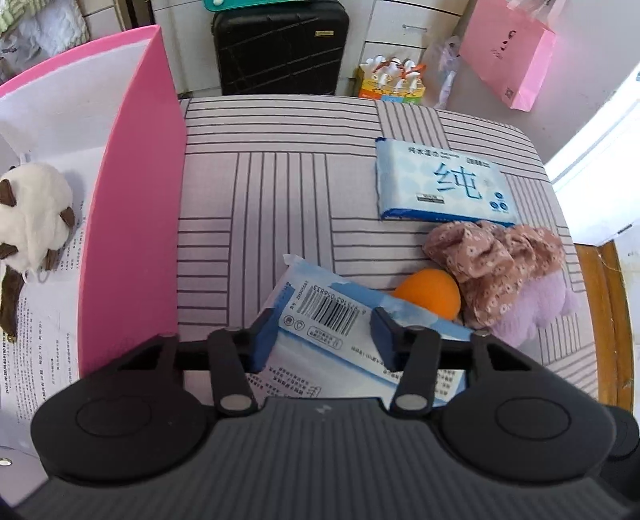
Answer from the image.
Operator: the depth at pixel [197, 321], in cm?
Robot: Around 17.6 centimeters.
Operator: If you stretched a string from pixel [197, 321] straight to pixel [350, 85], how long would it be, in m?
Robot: 1.157 meters or so.
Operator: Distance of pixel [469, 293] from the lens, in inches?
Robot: Pixel [469, 293] sits about 6.7 inches away.
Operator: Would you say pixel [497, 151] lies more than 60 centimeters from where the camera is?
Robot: No
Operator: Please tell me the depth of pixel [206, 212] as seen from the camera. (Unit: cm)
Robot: Pixel [206, 212] sits about 20.4 centimeters away.
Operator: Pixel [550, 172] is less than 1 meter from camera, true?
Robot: Yes
